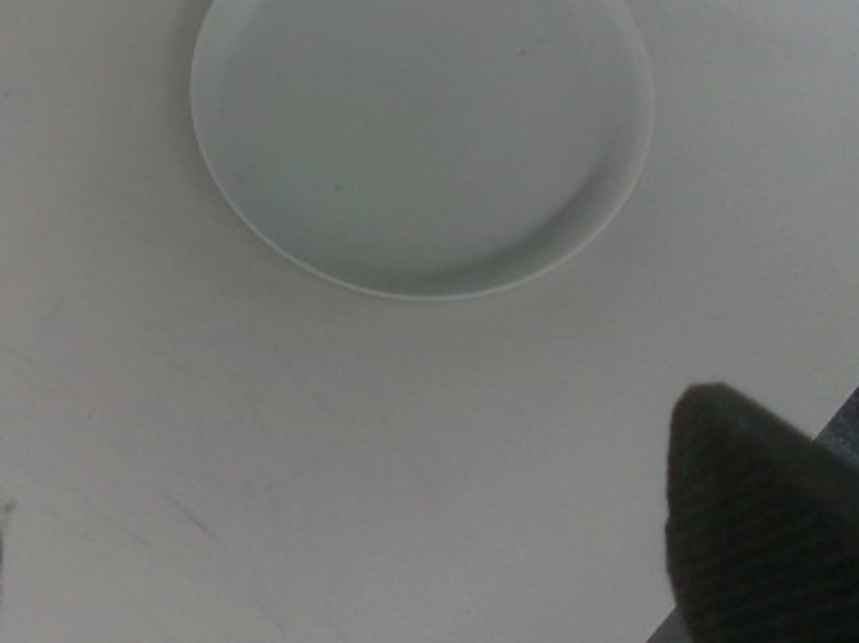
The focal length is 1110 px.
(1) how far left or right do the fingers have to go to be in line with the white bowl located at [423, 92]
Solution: Right: 0.048 m.
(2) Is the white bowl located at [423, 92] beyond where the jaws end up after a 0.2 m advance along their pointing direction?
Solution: Yes.
